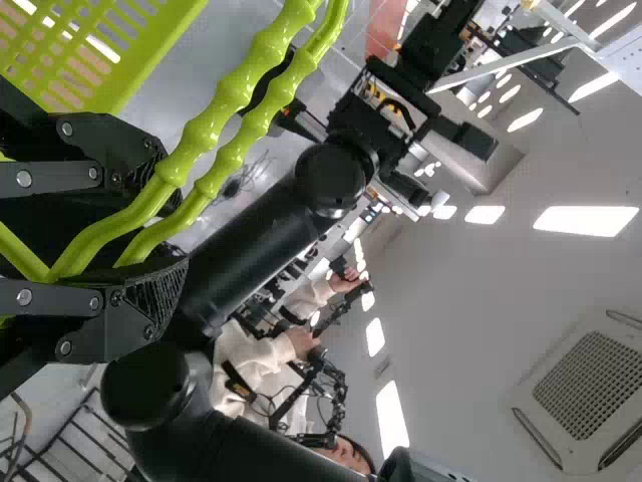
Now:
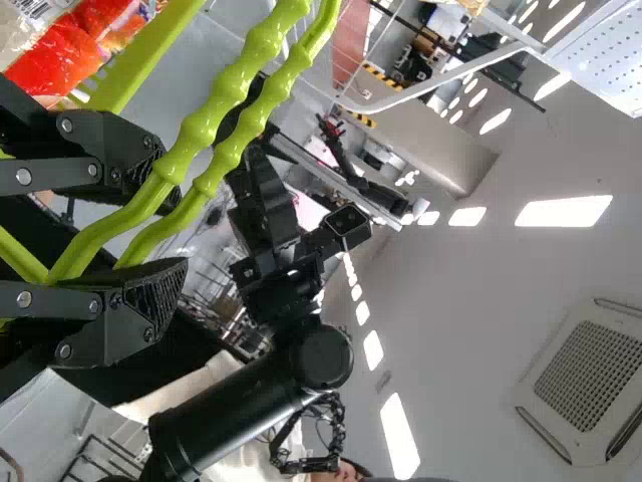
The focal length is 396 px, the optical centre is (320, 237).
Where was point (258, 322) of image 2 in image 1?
moved
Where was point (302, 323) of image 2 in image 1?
moved
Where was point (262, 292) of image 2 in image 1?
moved
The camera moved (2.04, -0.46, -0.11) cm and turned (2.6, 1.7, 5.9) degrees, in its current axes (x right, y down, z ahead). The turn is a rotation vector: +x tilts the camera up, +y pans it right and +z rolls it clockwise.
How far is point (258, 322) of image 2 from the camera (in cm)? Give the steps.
In image 1: it moved, so can't triangulate
Depth by eye ~ 41.6 cm
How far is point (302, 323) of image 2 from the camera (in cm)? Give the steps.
In image 1: it moved, so can't triangulate
Depth by eye ~ 42.0 cm
